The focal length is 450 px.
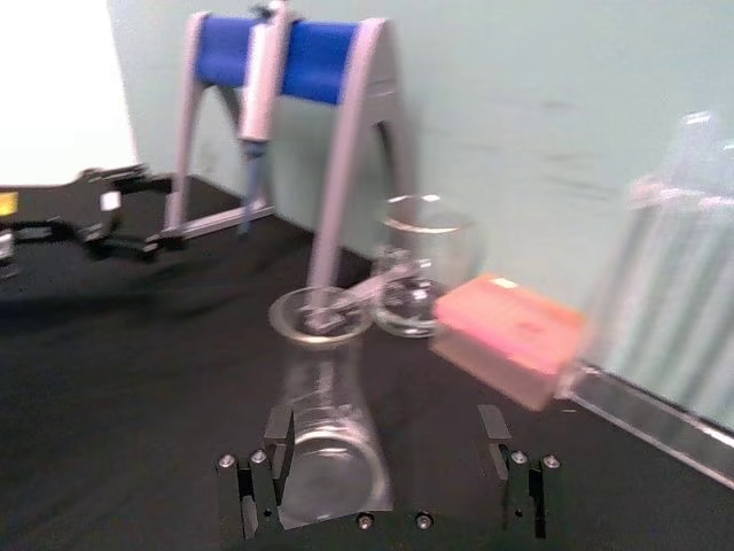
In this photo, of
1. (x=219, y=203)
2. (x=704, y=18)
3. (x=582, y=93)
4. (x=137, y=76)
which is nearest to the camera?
(x=704, y=18)

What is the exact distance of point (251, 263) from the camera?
560mm

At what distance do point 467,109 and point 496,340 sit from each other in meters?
0.219

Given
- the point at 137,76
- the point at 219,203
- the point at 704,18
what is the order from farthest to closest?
the point at 137,76
the point at 219,203
the point at 704,18

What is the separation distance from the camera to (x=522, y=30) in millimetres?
369

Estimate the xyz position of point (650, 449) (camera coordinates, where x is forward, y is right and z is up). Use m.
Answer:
(0.336, 0.215, -0.130)

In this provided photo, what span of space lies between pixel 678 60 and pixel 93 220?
0.447 meters

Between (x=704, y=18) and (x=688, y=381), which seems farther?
(x=688, y=381)

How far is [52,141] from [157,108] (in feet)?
0.808

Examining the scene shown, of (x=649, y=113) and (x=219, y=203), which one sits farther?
(x=219, y=203)

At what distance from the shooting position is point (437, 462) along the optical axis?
0.318m

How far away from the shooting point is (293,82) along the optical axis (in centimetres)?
42.9

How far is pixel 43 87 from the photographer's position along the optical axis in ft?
2.903

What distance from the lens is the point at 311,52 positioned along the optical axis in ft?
1.350

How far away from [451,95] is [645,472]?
0.354m

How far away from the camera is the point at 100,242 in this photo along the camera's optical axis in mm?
358

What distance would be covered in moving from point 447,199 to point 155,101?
0.703 m

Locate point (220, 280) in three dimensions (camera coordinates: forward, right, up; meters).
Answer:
(0.520, -0.165, -0.006)

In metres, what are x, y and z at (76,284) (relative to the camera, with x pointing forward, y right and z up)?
(0.497, -0.319, -0.009)

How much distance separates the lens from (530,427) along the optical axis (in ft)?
1.150

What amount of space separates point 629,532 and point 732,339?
16.7 cm

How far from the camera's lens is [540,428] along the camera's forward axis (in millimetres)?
350
